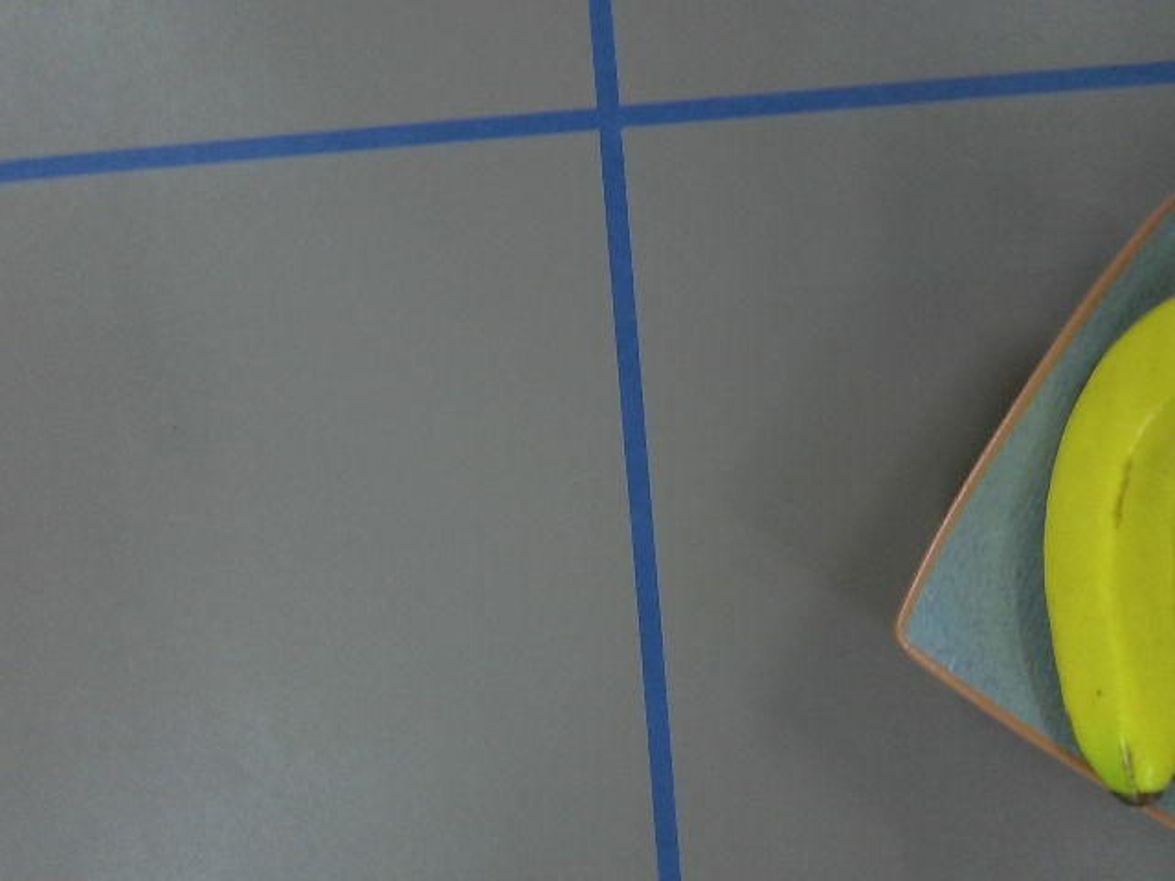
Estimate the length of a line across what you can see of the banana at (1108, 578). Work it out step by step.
Real span ≈ 16.2 cm
Opposite edges: (1108, 349), (1108, 788)
Apparent span = 788 - 349 = 439 px
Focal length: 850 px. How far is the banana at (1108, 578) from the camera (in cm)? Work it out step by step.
Distance from the camera = focal length * real span / apparent span = 850 * 16.2 / 439 = 31.4 cm
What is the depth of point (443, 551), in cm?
39.3
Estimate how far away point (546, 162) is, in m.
0.388
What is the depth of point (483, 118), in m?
0.388
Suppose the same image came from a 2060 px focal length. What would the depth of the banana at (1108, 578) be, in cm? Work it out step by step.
Distance from the camera = focal length * real span / apparent span = 2060 * 16.2 / 439 = 76.0 cm
